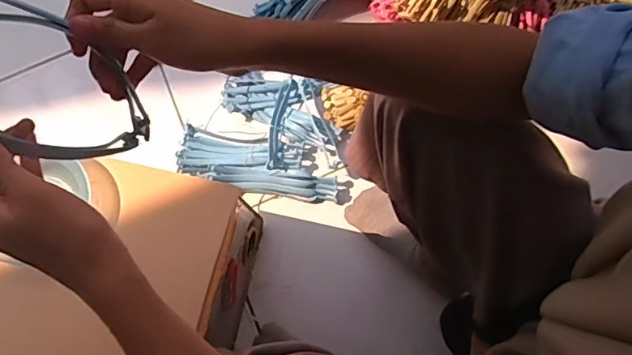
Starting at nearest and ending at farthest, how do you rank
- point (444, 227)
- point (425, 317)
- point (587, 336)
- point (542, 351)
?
1. point (587, 336)
2. point (542, 351)
3. point (444, 227)
4. point (425, 317)

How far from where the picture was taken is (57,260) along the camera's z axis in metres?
0.273

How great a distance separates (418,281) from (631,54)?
0.494 meters

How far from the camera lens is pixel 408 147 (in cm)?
41.6

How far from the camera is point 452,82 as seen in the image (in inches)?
13.90

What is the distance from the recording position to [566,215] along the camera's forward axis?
1.366 ft

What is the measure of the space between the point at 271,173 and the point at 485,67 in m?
0.454

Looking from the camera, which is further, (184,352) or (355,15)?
(355,15)

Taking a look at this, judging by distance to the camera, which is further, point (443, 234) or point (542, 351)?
point (443, 234)

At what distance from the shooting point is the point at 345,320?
72.1 cm

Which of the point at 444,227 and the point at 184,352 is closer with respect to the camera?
the point at 184,352

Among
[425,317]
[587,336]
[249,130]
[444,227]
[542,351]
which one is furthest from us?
[249,130]

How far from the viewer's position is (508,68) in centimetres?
35.2

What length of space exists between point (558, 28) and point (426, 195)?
0.175 meters

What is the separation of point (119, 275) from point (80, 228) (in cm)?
3.4

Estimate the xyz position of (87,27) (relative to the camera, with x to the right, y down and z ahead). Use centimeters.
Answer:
(-14.4, -9.4, 31.3)

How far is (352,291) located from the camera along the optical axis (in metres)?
0.732

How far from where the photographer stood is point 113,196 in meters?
0.536

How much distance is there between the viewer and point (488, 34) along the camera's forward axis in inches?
13.44

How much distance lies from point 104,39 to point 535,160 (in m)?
0.336

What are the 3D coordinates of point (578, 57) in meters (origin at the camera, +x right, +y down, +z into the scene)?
(0.158, -0.072, 0.300)

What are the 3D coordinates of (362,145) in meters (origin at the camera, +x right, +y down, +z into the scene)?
(0.054, -0.037, 0.576)
